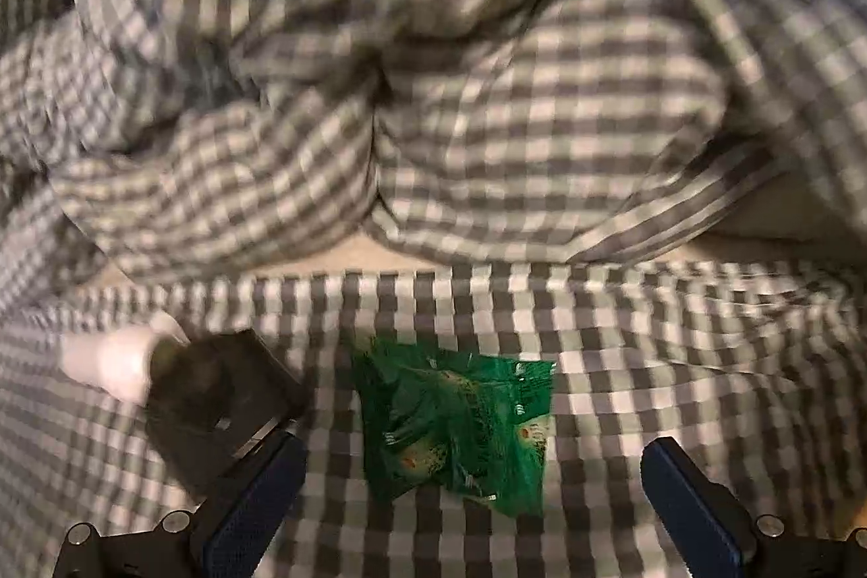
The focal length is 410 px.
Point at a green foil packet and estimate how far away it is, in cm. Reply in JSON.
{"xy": [462, 422], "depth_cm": 14.3}
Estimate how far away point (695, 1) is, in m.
0.11
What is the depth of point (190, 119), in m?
0.18
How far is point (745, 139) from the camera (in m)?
0.16
